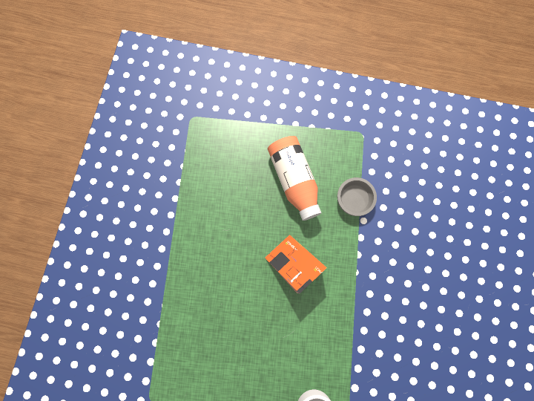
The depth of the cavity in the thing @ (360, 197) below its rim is 0.6 in.
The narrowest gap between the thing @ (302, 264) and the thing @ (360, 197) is 3.2 in.
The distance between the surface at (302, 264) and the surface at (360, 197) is 5.6 in.
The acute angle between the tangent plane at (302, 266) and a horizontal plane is 37°.
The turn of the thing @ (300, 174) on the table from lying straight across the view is 69°.
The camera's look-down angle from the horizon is 78°.
